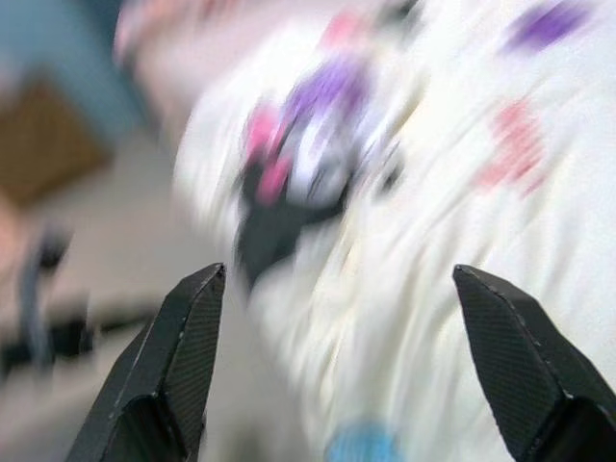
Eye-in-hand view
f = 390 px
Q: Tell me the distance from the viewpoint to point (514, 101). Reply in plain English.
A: The distance from the camera to point (514, 101) is 404mm.
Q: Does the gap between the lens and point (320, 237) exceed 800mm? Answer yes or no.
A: no
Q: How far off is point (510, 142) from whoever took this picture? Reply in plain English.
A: The scene depth at point (510, 142) is 351mm.
